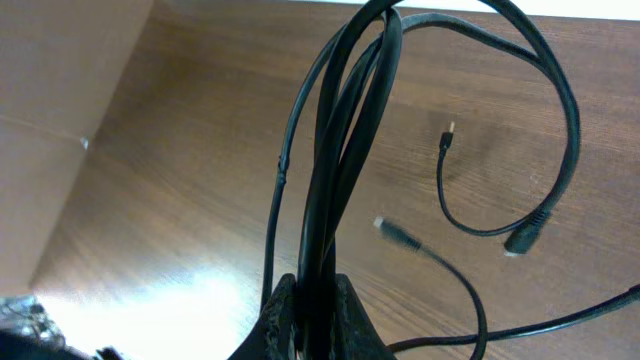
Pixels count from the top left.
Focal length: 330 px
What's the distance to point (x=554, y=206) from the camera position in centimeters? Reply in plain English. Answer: That's 35.0 cm.
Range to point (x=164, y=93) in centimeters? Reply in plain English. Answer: It's roughly 72.0 cm from the lens.
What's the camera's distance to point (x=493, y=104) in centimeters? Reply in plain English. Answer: 40.2 cm from the camera.
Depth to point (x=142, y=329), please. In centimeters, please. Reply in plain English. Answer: Point (x=142, y=329) sits about 58.9 cm away.
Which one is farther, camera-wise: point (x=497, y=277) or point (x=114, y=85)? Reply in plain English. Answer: Point (x=114, y=85) is more distant.
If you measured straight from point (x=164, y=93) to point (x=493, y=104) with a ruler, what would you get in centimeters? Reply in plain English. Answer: Approximately 65.1 cm.
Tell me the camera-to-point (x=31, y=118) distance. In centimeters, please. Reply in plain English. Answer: About 69.3 cm.
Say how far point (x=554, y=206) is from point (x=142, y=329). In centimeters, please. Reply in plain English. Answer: It's about 67.2 cm.
